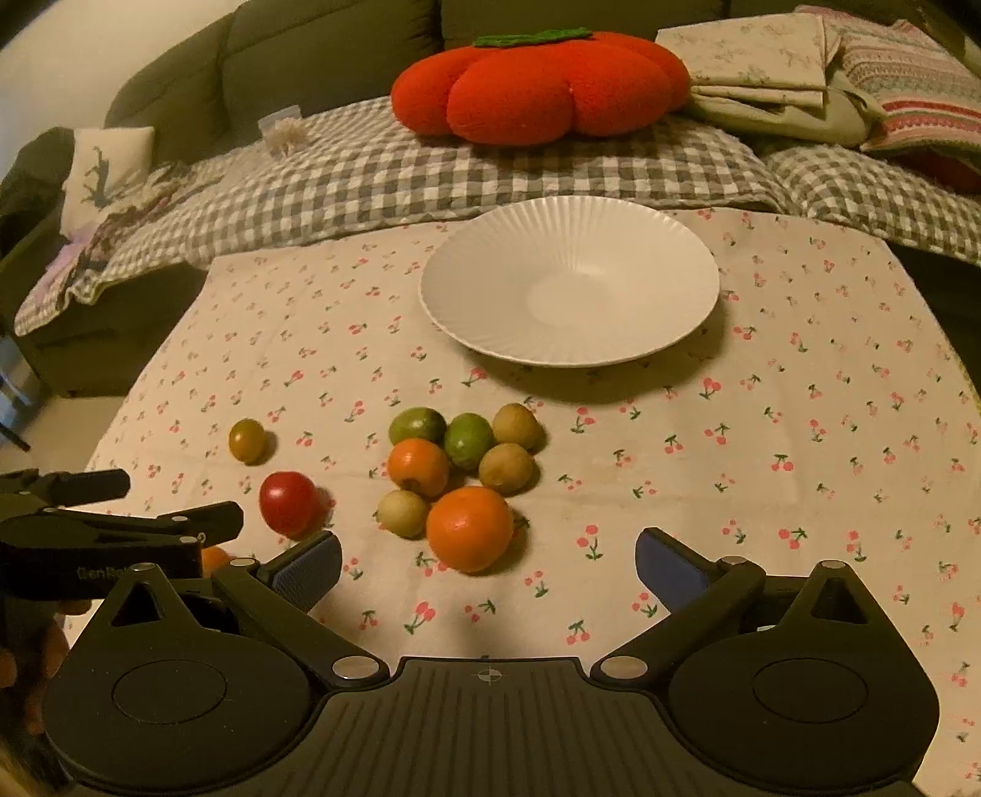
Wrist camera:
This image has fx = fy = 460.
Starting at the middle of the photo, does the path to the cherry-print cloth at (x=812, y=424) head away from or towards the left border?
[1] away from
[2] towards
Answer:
1
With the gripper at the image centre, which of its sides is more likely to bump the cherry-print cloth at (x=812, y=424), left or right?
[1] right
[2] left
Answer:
1
